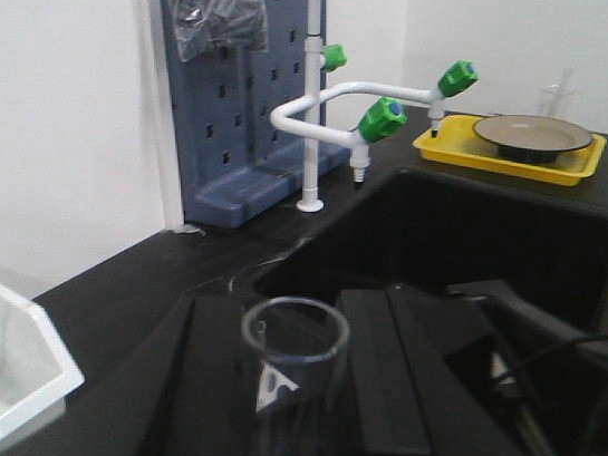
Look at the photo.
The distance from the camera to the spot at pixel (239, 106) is 89.0 centimeters.
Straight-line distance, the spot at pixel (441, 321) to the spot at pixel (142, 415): 29.6 centimeters.
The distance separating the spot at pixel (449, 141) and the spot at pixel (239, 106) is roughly 49.2 centimeters.
